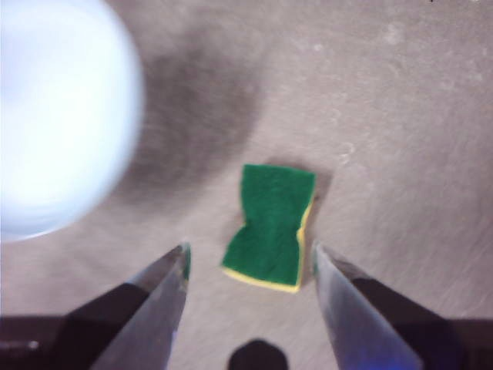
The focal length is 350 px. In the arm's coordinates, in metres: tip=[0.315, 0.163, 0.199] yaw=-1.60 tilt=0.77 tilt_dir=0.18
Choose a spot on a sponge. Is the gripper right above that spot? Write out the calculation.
Sponge: pixel (271, 225)
Going straight down, the gripper lands at: (290, 289)
Error right in the picture: about -0.014 m
Error up in the picture: about 0.052 m
Picture right, in the arm's axes = (cos(yaw), sin(yaw)) = (cos(-1.60), sin(-1.60)) = (-0.029, -1.000)
Picture up, in the arm's axes = (-sin(yaw), cos(yaw)) = (1.000, -0.029)
Move = error right * picture right + error up * picture up = -0.014 * (-0.029, -1.000) + 0.052 * (1.000, -0.029) = (0.052, 0.012) m
Goal = tip + move = (0.315, 0.163) + (0.052, 0.012) = (0.367, 0.175) m
Length of the move = sqrt(0.052^2 + 0.012^2) = 0.053 m
Lined up (within 0.02 m)? 0.053 >= 0.02, so no
